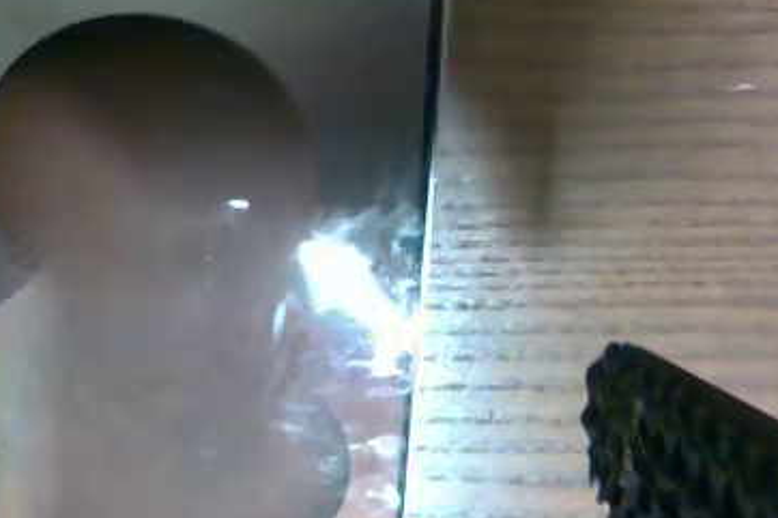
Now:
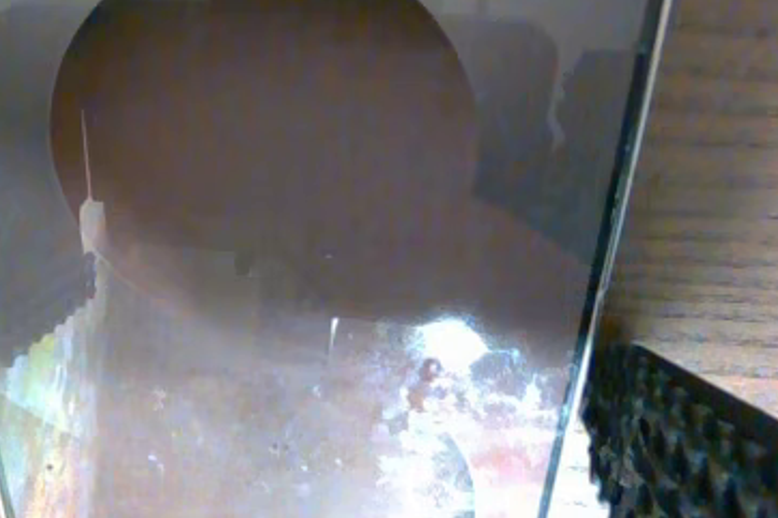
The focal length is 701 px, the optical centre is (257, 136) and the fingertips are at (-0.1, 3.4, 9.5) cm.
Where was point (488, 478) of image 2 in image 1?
[357, 430]
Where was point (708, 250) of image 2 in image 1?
[519, 234]
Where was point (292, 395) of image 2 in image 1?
[190, 375]
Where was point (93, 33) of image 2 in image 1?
[1, 99]
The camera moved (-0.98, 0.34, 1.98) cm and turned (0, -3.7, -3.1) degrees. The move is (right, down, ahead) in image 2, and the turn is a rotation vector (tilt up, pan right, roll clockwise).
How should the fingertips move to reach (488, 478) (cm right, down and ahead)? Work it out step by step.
Same point in image 1: (357, 430)
Lens distortion: small
Corrected for the turn = (357, 430) rotated by (0, 3.7, 3.1) degrees = (387, 439)
Disparity in x = 387 - 488 = -101 px
Pixels from centre = 387 - 257 = 130 px
Depth = (focal length · move right - pixels from centre · move ahead) / disparity = (701 · (-0.98) - 130 · 1.98) / (-101) = (-686.98 - 257.4) / (-101) = -944.38 / (-101) = 9.4 cm
Right of the camera = (x - centre x) · depth / focal length = (488 - 257) · 9.4 / 701 = 3.1 cm
Down from the camera = (y - centre y) · depth / focal length = (478 - 136) · 9.4 / 701 = 4.6 cm
Offset = (right, down, depth) - fingertips = (3.1, 4.6, 9.4) - (-0.1, 3.4, 9.5) = (3.2, 1.2, -0.1) cm
Would closing now pinch that exact spot? maybe
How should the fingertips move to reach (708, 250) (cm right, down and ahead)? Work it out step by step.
Same point in image 1: (519, 234)
Lens distortion: small
Corrected for the turn = (519, 234) rotated by (0, 3.7, 3.1) degrees = (566, 252)
Disparity in x = 566 - 708 = -142 px
Pixels from centre = 566 - 257 = 309 px
Depth = (focal length · move right - pixels from centre · move ahead) / disparity = (701 · (-0.98) - 309 · 1.98) / (-142) = (-686.98 - 611.82) / (-142) = -1298.8 / (-142) = 9.1 cm
Right of the camera = (x - centre x) · depth / focal length = (708 - 257) · 9.1 / 701 = 5.9 cm
Down from the camera = (y - centre y) · depth / focal length = (250 - 136) · 9.1 / 701 = 1.5 cm
Offset = (right, down, depth) - fingertips = (5.9, 1.5, 9.1) - (-0.1, 3.4, 9.5) = (6.0, -1.9, -0.4) cm
Would closing now pinch that exact spot? no
